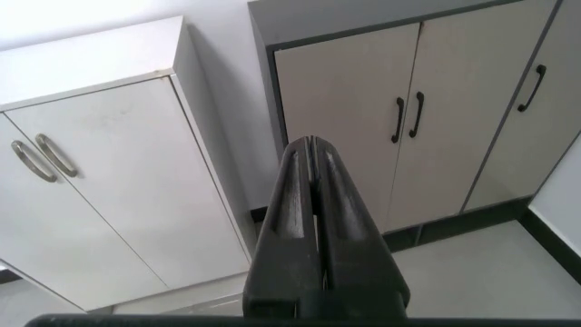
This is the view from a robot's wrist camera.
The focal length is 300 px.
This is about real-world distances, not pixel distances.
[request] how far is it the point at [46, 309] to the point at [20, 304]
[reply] 4.5 in
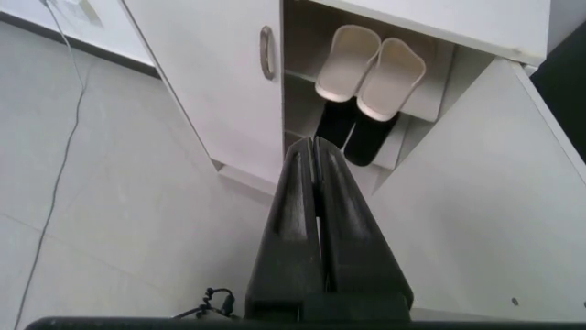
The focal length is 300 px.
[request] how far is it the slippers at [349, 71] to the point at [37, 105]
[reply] 56.0 in
